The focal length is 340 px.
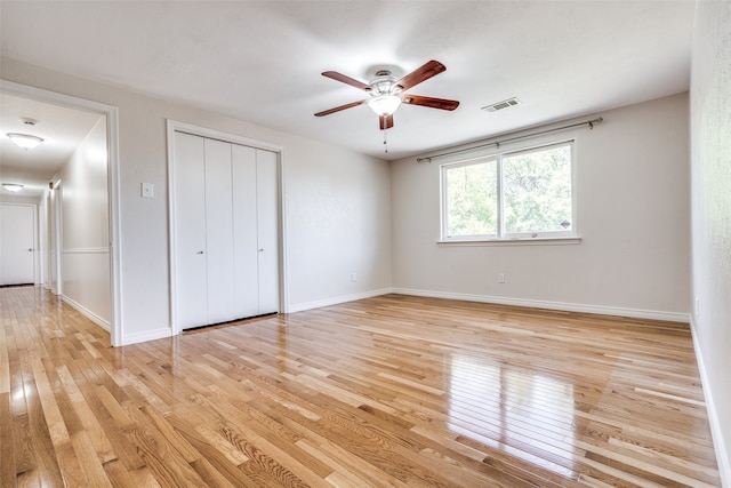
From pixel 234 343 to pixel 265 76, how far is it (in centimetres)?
230

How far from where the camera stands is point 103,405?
1792 millimetres

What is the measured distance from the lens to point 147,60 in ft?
8.27

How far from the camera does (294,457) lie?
1323 mm

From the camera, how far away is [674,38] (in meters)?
2.35

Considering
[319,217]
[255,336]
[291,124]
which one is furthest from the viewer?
[319,217]

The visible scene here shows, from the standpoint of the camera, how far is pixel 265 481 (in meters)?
1.19

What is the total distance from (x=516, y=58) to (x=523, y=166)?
2.00m

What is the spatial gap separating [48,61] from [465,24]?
304 centimetres

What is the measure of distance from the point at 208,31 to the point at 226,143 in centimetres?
170

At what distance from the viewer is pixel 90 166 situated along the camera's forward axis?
160 inches

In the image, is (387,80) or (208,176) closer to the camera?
(387,80)

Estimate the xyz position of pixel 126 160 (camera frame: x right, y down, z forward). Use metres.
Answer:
(-2.15, -0.75, 3.01)

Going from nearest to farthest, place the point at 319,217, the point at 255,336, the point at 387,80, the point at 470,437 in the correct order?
the point at 470,437 < the point at 387,80 < the point at 255,336 < the point at 319,217

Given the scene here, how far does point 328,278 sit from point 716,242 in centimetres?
400

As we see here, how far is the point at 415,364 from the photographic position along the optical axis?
2.34m

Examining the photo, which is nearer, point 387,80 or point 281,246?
point 387,80

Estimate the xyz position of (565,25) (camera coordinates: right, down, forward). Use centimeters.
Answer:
(131, -143, 219)

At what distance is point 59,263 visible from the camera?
596 centimetres

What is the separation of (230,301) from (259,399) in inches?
87.0

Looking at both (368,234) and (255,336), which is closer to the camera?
(255,336)

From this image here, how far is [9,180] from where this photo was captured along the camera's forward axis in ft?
22.0

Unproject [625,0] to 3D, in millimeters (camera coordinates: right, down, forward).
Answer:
(1530, -1433, 1975)
